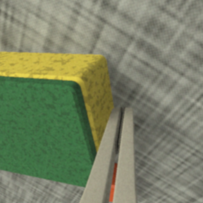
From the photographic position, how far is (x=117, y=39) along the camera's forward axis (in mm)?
94

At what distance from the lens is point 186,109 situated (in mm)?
101

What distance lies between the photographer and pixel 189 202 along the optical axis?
14.5 cm

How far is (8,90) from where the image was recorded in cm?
9.1

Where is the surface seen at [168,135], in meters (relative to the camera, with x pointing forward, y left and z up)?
(0.116, -0.042, -0.021)

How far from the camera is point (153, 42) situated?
0.287 ft

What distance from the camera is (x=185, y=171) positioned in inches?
5.07

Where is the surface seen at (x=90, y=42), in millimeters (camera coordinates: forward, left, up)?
(101, 5, 30)

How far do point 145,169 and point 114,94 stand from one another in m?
0.065

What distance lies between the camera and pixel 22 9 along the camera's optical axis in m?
0.106

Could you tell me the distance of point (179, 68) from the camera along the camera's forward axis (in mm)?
89

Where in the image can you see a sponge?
[24,111]
